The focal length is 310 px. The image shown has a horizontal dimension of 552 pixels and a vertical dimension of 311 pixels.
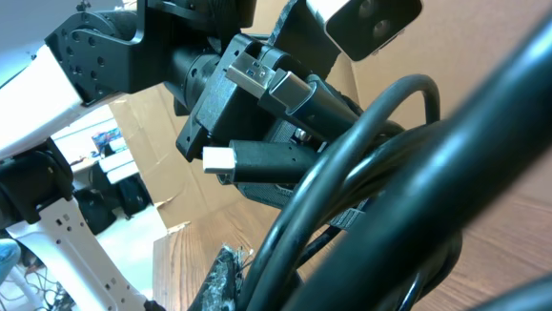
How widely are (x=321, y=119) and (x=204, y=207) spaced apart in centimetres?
93.0

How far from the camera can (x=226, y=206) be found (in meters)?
1.030

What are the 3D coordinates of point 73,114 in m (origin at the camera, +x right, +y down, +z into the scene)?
(-0.174, -0.036, 0.258)

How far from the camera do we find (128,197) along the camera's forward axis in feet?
9.358

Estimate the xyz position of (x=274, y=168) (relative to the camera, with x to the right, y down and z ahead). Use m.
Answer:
(-0.001, 0.005, 0.132)

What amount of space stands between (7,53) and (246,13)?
10.148 ft

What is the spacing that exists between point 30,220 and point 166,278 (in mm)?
491

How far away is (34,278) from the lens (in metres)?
2.179

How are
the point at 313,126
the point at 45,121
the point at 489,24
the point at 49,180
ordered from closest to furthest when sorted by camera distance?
1. the point at 313,126
2. the point at 45,121
3. the point at 49,180
4. the point at 489,24

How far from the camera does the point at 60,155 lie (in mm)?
372

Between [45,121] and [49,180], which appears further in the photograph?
[49,180]

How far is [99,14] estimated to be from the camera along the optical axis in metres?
0.204

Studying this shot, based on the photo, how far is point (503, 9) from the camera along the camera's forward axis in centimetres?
55.3

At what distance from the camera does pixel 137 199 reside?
2.884m

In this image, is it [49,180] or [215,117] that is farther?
[49,180]

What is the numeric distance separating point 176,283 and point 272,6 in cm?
84.8

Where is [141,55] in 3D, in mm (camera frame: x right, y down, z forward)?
(-90, -67, 203)

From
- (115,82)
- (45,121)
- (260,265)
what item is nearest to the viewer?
(260,265)

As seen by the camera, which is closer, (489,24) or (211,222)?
(489,24)

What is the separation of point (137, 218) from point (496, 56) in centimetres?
292.5

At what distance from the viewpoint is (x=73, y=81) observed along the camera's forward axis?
0.764 feet

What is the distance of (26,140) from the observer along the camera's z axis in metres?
0.292

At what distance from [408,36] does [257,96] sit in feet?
2.517
